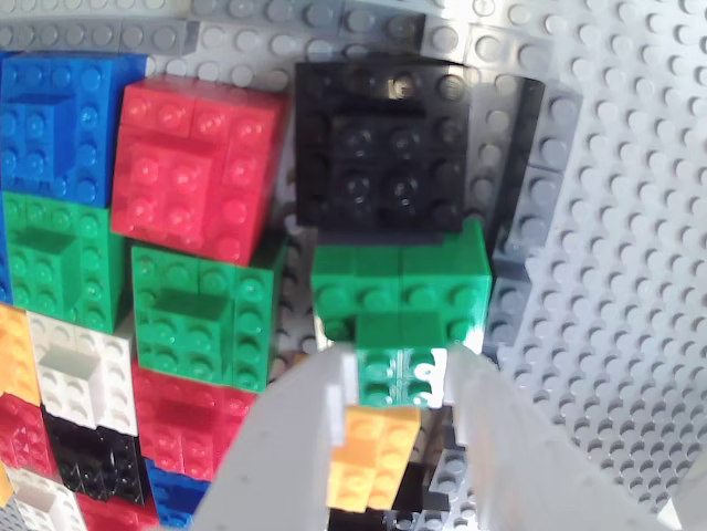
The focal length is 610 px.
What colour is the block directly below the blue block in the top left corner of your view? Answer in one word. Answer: Green
Compute the depth of the black corner brick seen at x=381, y=151 in camera coordinates. Give it in metres. Use a full sentence. Answer: The distance from the camera to the black corner brick seen at x=381, y=151 is 0.103 meters.
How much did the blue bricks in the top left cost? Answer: I can't tell from the photo.
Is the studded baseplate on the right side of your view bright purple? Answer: No, the studded baseplate on the right is grey.
